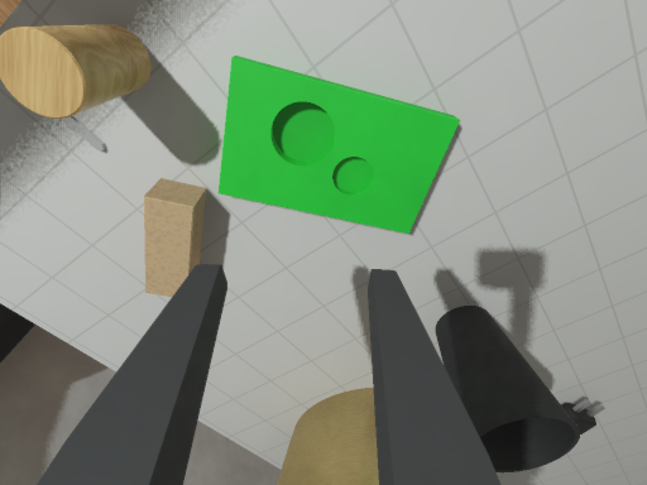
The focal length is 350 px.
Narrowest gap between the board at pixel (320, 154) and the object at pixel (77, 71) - 4.7cm
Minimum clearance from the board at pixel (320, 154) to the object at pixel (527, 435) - 10.3cm
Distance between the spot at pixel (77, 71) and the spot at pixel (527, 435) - 35.7cm
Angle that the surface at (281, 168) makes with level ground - 1°
